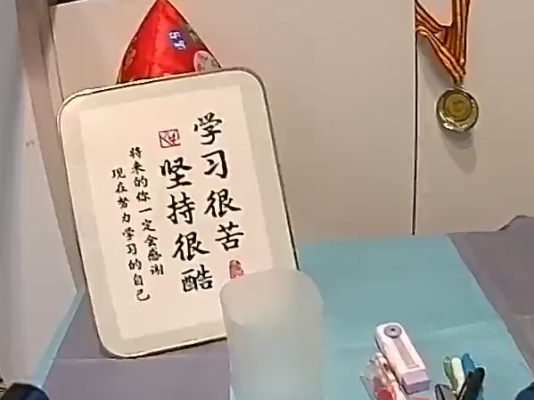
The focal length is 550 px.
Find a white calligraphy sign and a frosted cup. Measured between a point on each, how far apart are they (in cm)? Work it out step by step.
White calligraphy sign: pixel (175, 179), depth ~ 48.1 cm
Frosted cup: pixel (274, 308), depth ~ 37.3 cm
Offset in the image plane ~ 13.5 cm
Depth offset = 48.1 - 37.3 = 10.8 cm
Total distance = sqrt(offset in the image plane**2 + depth offset**2) = sqrt(13.5**2 + 10.8**2) = 17.3 cm
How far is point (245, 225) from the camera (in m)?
0.497
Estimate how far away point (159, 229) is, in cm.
47.7
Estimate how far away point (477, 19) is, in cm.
70.0
